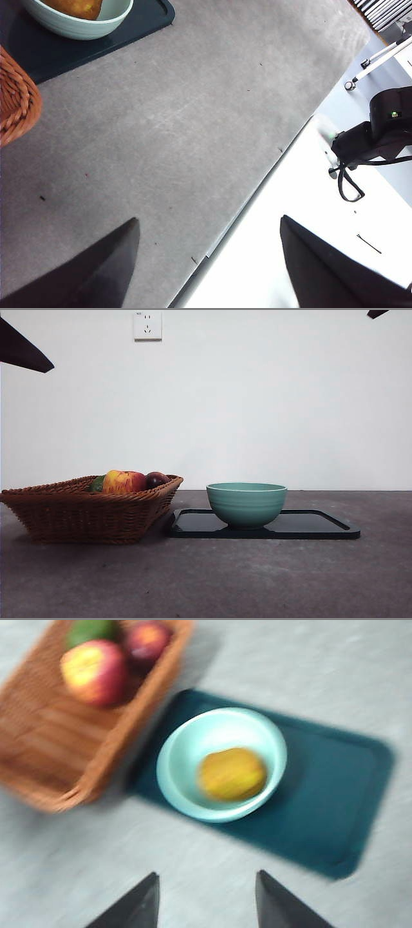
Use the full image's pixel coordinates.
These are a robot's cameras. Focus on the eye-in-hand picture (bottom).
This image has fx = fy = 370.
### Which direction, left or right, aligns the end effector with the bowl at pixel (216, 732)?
Right!

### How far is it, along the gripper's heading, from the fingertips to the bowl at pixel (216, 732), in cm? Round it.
It's 30 centimetres.

